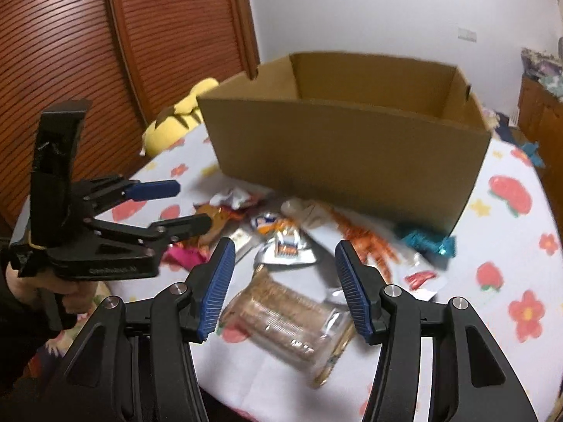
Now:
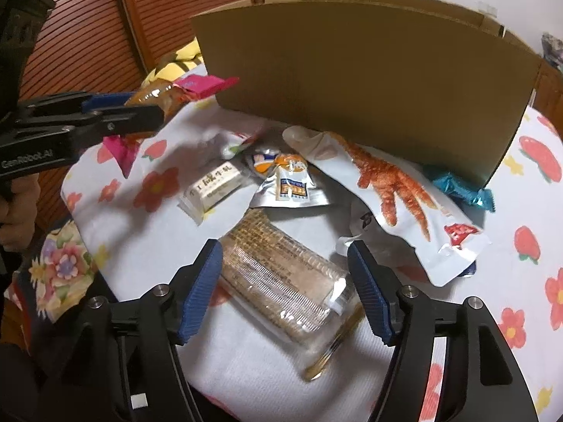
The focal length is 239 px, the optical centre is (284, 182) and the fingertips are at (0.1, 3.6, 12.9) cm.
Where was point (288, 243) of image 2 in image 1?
[290, 293]
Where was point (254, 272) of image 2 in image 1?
[268, 317]
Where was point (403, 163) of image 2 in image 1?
[377, 226]
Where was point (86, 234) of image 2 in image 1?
[117, 290]
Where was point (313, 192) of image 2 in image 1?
[303, 251]
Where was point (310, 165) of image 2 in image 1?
[302, 230]
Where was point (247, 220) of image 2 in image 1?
[258, 279]
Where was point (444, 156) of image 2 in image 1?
[411, 215]
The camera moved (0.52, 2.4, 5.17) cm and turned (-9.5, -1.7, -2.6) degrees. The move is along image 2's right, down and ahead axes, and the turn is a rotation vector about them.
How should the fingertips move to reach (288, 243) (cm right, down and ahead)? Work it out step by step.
In image 1: (290, 293)
Lens distortion: small
With the camera's turn undone = (290, 293) rotated by (9.5, 1.7, 2.6) degrees = (293, 248)
Parallax in x = 293 − 288 = 5 px, too small to triangulate
Estimated depth ≈ 12.8 cm
Right of the camera = (x − centre x) × depth / focal length = (288 − 284) × 12.8 / 239 = 0.2 cm
Down from the camera = (y − centre y) × depth / focal length = (243 − 182) × 12.8 / 239 = 3.3 cm
From the fingertips = (right, down, depth) − fingertips = (0.2, 3.3, 12.8) − (0.1, 3.6, 12.9) = (0.1, -0.3, -0.1) cm
Between the fingers? yes
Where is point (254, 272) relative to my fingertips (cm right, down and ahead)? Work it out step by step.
In image 1: (268, 317)
Lens distortion: large, but it has little effect on this depth
With the camera's turn undone = (268, 317) rotated by (9.5, 1.7, 2.6) degrees = (271, 268)
Parallax in x = 271 − 254 = 17 px
Pixels from centre = 271 − 284 = -13 px
Depth = (focal length × move right − pixels from centre × move ahead) / parallax = (239 × 0.52 − (-13) × 5.17) / 17 = (124.28 − (-67.21)) / 17 = 191.49 / 17 = 11.3 cm
Right of the camera ≈ -1.5 cm
Down from the camera ≈ 4.5 cm
From the fingertips = (right, down, depth) − fingertips = (-1.5, 4.5, 11.3) − (0.1, 3.6, 12.9) = (-1.6, 0.9, -1.6) cm
Between the fingers? yes
